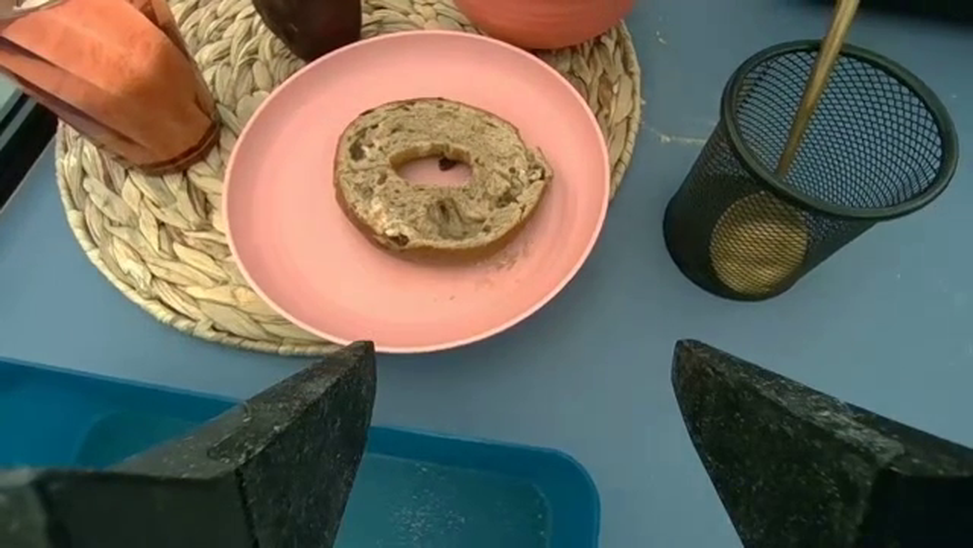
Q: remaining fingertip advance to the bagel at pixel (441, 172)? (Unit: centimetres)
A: 18.6 cm
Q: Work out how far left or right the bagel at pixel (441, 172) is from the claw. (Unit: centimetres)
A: left by 3.9 cm
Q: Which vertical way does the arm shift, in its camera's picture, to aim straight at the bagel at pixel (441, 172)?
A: up
